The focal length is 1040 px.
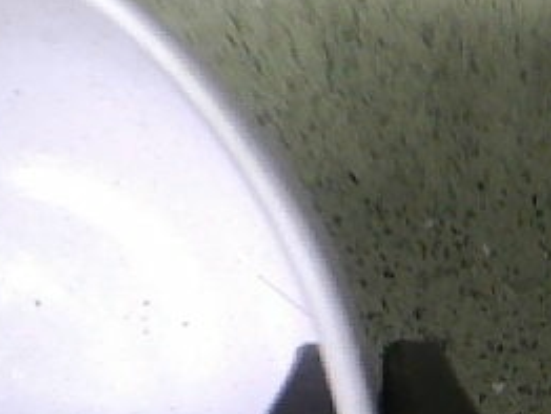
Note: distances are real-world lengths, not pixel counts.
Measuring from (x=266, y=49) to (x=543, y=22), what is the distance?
0.087 metres

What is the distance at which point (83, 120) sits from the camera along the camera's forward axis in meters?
0.152

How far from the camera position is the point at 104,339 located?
6.36 inches

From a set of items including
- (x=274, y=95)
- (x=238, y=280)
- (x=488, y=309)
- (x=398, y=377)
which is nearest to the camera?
(x=398, y=377)

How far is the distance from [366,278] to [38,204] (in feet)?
0.531

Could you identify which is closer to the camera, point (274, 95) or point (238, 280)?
point (238, 280)

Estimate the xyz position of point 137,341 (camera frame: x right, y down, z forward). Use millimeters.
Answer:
(-20, 20, 160)

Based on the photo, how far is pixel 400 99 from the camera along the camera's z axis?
317 millimetres

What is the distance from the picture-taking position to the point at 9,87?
15.4 centimetres

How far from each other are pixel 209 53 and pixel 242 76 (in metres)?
0.014

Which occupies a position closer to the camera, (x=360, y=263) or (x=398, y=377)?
(x=398, y=377)

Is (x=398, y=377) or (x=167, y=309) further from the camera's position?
(x=167, y=309)

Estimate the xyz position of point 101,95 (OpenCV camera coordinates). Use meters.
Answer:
(-0.024, -0.016, 0.148)

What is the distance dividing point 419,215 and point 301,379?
207 millimetres

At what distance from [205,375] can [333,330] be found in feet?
0.173

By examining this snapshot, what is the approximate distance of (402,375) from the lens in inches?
4.20

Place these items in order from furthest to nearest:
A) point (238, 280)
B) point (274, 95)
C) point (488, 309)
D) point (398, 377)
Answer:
point (274, 95), point (488, 309), point (238, 280), point (398, 377)

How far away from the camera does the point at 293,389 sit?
4.10 inches

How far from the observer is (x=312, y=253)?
4.16 inches

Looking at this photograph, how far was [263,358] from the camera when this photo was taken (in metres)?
0.148

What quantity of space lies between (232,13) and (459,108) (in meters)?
0.079

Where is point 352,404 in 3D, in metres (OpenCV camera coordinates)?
(0.007, 0.019, 0.100)

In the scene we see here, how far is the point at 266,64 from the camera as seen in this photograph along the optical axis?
0.327 metres
